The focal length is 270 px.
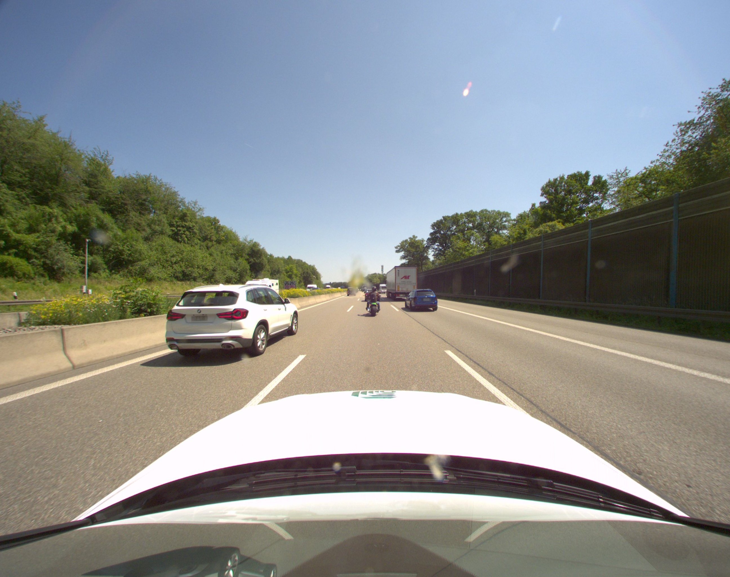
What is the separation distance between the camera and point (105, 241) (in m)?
35.6

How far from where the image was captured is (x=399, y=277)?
31.0 metres

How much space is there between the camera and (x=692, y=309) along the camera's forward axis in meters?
9.82

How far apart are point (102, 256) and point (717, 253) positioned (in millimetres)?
53242

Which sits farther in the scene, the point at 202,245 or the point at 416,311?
the point at 202,245

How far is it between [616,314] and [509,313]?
181 inches

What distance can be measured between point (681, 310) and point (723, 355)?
4291mm

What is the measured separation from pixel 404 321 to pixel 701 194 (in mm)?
11609

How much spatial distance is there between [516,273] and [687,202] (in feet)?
38.8

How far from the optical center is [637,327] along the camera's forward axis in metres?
9.83

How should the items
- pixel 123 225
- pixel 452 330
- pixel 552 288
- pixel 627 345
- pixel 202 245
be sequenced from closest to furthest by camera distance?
pixel 627 345 < pixel 452 330 < pixel 552 288 < pixel 123 225 < pixel 202 245

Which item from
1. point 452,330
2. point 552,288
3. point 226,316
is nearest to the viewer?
point 226,316

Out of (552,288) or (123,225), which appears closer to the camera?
(552,288)

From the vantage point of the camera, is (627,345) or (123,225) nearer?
(627,345)

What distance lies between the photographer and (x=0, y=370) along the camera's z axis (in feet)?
14.5

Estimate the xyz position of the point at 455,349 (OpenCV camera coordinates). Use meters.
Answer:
(2.12, 1.53, 6.79)

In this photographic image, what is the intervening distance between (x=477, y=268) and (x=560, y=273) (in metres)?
13.0

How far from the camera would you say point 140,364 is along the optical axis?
5.70 meters

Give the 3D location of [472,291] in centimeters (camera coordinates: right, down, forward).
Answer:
(1160, 50, 3092)

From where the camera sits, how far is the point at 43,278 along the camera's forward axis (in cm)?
2757

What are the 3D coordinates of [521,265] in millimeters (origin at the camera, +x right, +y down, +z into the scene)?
(11704, -1622, 21171)

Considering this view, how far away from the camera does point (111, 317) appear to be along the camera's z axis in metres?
7.13

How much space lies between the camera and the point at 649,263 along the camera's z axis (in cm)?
1142
